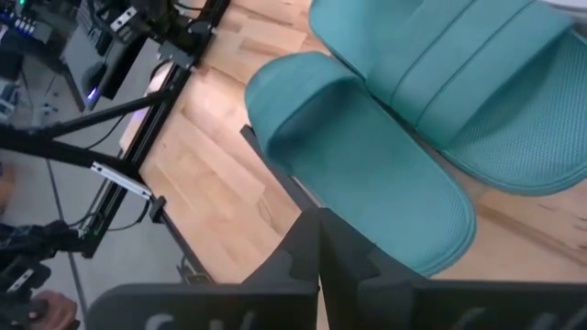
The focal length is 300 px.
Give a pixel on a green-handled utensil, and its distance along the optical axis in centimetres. green-handled utensil not found
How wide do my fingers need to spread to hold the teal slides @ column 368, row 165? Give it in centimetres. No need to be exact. 9
